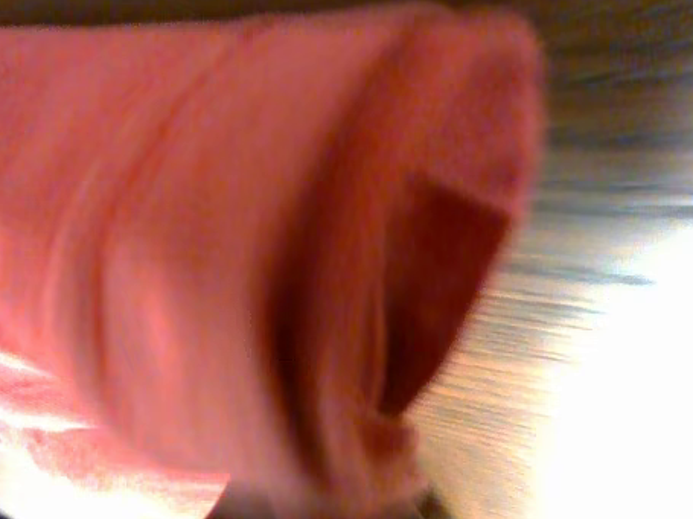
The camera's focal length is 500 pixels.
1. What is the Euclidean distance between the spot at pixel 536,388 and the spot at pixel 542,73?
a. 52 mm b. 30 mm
a.
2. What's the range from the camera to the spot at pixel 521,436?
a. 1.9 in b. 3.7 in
b.
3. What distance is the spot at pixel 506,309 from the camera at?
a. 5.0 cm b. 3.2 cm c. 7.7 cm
c.
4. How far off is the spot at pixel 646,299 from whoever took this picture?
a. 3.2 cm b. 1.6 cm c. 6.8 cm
c.
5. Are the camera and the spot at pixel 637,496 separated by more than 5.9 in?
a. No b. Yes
a.
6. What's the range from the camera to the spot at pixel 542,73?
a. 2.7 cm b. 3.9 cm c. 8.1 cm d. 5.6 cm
d.
